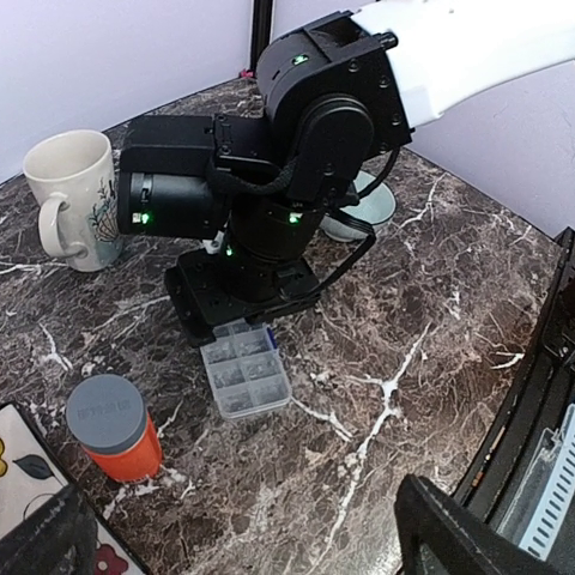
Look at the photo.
1. Which lies at a smaller distance from the gripper's fingertips, the cream mug or the orange bottle?
orange bottle
2. Compared to the flowered tray at x=1, y=460, is the orange bottle more to the left or to the right in this photo?
right
3. Which way, up or down in the image, would the flowered tray at x=1, y=460 have to slide to end up at the cream mug?
up
